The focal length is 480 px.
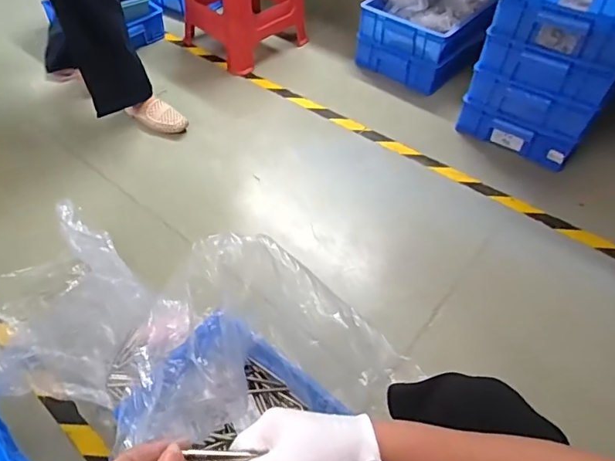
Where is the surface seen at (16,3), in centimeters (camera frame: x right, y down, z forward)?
(-125.4, -97.9, 186.2)

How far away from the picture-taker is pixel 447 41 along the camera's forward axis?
1369 millimetres

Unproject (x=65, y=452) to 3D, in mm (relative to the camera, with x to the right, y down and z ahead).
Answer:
(-429, 392, 836)

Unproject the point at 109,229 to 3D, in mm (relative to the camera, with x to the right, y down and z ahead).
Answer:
(-483, -2, 1121)

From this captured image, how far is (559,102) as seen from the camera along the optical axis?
120.4 cm

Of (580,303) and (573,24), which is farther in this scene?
(580,303)

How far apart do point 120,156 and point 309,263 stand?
2.069 ft

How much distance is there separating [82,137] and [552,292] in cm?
130.7

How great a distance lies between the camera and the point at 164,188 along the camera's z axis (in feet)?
4.082

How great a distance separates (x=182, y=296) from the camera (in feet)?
2.353

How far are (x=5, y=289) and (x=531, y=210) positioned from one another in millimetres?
1215

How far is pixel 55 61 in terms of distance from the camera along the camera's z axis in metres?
1.343

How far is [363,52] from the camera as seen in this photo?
154.5 cm

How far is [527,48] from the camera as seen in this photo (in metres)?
1.149

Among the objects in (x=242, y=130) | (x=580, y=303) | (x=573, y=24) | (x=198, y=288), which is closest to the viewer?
(x=198, y=288)

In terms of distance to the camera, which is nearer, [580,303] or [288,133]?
[580,303]

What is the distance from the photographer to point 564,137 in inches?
49.18

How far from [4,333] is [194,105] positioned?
819 mm

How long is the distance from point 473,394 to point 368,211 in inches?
29.61

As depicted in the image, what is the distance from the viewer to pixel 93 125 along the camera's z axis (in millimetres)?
1363

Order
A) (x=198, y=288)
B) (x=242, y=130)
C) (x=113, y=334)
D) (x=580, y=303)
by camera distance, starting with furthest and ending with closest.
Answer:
(x=242, y=130) > (x=580, y=303) > (x=113, y=334) > (x=198, y=288)

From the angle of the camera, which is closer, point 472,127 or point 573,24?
point 573,24

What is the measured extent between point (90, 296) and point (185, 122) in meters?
0.636
